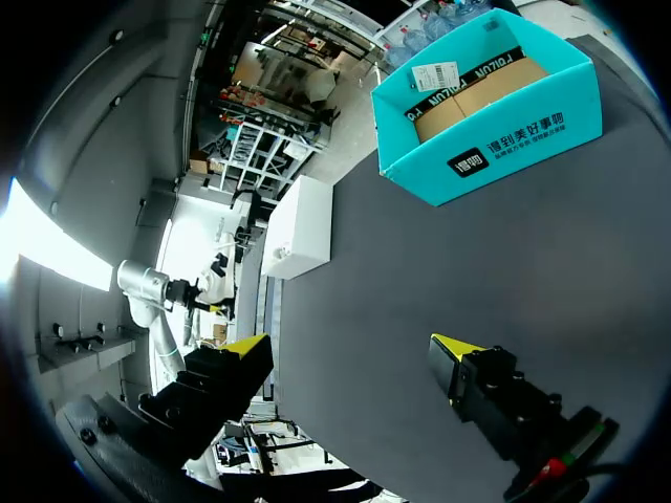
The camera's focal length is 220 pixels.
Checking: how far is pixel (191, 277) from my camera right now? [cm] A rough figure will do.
347 cm
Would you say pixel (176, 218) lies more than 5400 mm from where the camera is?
no
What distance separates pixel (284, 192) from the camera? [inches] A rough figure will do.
174 in
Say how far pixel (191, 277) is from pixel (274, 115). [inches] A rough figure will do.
130 in
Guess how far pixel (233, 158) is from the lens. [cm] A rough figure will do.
332 cm
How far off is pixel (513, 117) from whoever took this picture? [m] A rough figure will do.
0.18 m
